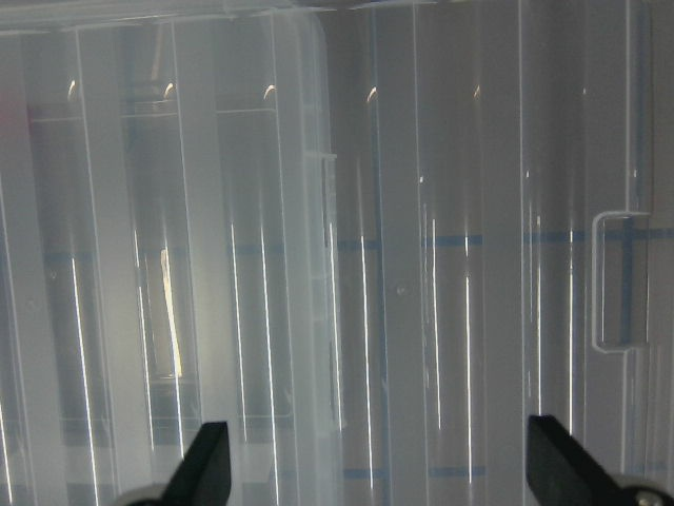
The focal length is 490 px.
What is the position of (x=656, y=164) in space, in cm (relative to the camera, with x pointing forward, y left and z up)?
(46.1, -30.0, 8.3)

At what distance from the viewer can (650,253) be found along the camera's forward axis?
1.540ft

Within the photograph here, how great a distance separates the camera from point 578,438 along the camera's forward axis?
0.490 meters

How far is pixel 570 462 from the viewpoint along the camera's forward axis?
0.388 ft

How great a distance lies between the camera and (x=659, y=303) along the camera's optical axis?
0.474m

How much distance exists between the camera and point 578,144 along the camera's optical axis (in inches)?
18.19

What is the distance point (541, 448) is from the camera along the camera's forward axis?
0.135 metres

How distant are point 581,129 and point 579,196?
0.063m

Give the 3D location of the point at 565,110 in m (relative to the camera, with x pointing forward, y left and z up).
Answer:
(0.459, -0.212, 0.134)

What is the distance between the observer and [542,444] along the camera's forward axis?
0.441 ft

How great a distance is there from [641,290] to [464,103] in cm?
24.9

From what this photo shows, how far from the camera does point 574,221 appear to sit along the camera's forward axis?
46.9 centimetres

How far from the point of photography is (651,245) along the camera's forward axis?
46.9 cm

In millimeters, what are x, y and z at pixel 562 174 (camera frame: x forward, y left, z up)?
(465, -212, 75)
